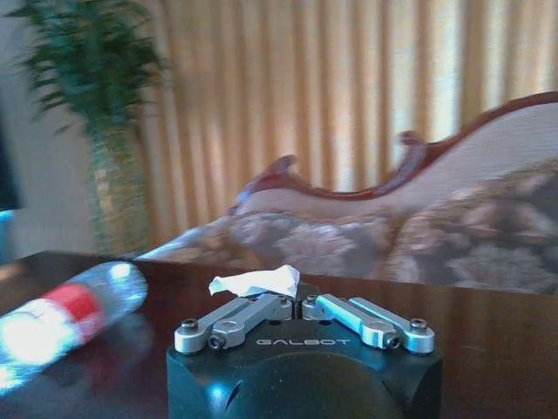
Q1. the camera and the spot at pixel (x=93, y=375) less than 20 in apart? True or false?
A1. True

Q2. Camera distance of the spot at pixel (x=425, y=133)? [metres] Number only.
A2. 1.897

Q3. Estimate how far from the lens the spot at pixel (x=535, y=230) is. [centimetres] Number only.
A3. 109.5

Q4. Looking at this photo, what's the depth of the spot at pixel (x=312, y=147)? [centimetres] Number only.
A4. 215.8

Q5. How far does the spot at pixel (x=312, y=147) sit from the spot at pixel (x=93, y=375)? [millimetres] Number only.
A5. 1988

